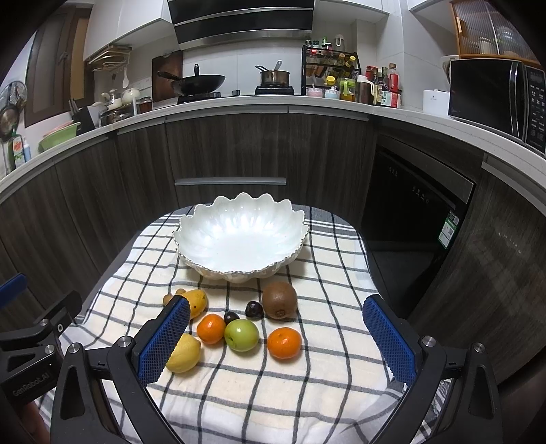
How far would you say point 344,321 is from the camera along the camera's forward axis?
31.5 centimetres

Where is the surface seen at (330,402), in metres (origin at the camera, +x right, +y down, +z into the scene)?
(0.071, 0.218, 0.203)

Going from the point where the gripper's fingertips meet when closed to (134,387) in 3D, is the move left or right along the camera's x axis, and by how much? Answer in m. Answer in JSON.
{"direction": "left", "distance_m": 0.046}

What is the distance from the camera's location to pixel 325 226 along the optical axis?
1.793ft

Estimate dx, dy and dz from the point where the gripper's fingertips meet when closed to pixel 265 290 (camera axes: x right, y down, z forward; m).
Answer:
(-0.018, 0.051, 0.198)

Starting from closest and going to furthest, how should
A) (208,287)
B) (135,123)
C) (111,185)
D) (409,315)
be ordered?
(208,287)
(409,315)
(135,123)
(111,185)

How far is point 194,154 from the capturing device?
912mm

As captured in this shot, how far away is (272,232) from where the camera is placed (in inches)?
19.89

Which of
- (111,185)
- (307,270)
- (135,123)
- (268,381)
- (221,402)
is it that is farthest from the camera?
(111,185)

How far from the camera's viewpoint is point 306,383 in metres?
0.231

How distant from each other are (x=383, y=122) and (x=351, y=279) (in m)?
0.697

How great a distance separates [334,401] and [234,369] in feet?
0.476

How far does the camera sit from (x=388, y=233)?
0.729 meters

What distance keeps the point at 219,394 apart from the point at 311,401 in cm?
12.0

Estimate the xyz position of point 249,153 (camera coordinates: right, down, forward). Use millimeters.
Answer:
(-121, -374, 903)

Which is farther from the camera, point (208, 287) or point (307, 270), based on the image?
point (307, 270)

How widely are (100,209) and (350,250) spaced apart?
1186mm

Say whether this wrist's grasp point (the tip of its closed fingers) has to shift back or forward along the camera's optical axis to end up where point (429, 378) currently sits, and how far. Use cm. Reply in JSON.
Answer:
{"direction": "back", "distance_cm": 8.7}

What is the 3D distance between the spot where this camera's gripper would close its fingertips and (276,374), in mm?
191

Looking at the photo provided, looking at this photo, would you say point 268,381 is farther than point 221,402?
Yes

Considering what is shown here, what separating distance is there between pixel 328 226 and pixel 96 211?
111.6 centimetres

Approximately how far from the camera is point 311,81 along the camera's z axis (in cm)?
106.5

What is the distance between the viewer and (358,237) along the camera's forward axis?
0.507 m

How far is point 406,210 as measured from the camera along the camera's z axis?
1.927ft

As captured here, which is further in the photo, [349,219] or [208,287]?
[349,219]

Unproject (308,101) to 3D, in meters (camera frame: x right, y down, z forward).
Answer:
(0.133, -0.548, 0.731)

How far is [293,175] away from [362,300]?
0.728 meters
